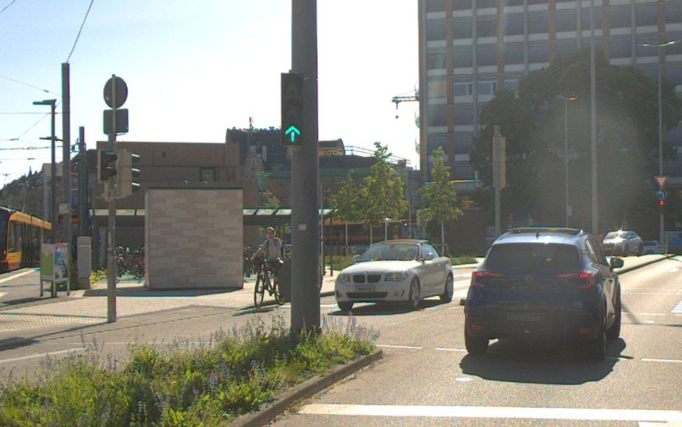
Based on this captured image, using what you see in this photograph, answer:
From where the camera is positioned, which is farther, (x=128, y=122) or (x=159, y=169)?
(x=159, y=169)

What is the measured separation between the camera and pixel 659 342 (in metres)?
14.3

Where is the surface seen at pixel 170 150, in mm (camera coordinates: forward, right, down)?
(67473, -11150, -3963)

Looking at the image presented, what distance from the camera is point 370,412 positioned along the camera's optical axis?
8739 millimetres

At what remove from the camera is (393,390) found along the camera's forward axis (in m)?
9.85

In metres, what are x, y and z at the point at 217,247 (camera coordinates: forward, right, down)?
(30.23, -3.62, 0.97)

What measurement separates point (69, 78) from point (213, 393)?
28604 millimetres

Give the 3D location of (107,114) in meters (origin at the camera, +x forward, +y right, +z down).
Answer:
(20.26, -4.55, -1.84)

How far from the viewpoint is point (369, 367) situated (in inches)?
455

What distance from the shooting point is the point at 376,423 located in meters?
8.27

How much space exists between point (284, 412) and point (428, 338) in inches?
251

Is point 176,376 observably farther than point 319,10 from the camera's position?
No

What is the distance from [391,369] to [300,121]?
2909 millimetres

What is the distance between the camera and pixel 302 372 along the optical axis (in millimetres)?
9985

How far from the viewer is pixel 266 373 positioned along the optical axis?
938 centimetres

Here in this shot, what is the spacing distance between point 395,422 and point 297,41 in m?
5.29

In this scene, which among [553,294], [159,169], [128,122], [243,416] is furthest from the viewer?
[159,169]

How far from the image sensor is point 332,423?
8.18 m

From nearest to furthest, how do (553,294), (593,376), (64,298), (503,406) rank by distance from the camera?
(503,406) → (593,376) → (553,294) → (64,298)

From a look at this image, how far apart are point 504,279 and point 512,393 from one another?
99.2 inches

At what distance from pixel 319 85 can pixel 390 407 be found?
447 cm

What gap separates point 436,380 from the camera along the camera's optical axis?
10518mm

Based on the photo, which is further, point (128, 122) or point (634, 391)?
point (128, 122)
